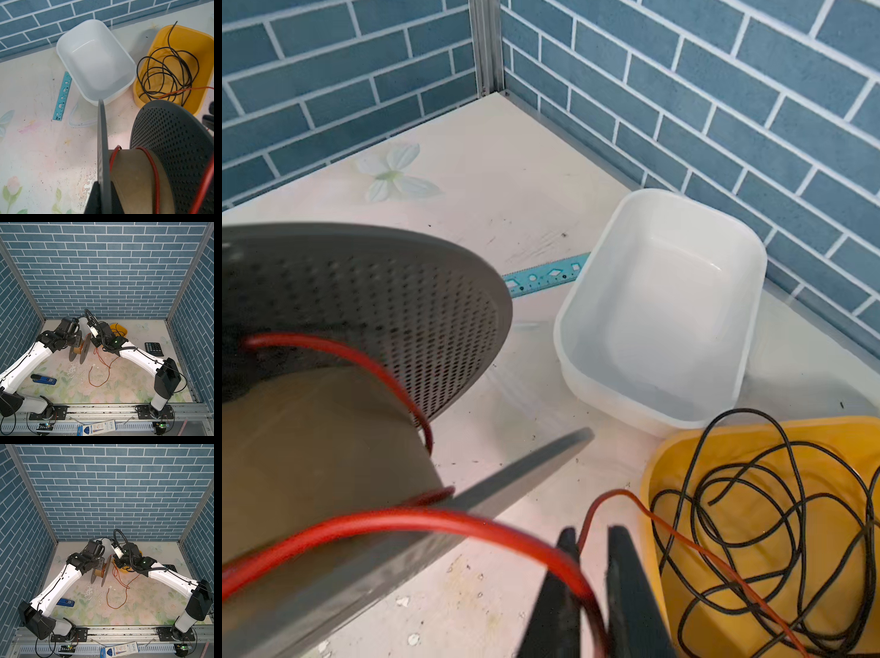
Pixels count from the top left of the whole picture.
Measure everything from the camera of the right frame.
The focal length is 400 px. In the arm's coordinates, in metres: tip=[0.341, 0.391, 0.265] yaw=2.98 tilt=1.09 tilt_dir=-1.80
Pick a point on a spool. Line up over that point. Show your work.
Spool: pixel (354, 309)
Spot straight below the gripper: (546, 600)
Error right in the image ≈ -0.065 m
Error up in the image ≈ 0.053 m
Image right, in the arm's axes = (cos(yaw), sin(yaw)) = (cos(2.98), sin(2.98)) = (-0.987, 0.161)
Image up, in the arm's axes = (-sin(yaw), cos(yaw)) = (-0.161, -0.987)
Move = error right · image right + error up · image up = -0.065 · (-0.987, 0.161) + 0.053 · (-0.161, -0.987) = (0.056, -0.063) m
Target = tip + move = (0.341, 0.391) + (0.056, -0.063) = (0.397, 0.328) m
Length of the move = √(0.056² + (-0.063)²) = 0.084 m
Lined up already (within 0.02 m)? 0.084 ≥ 0.02, so no
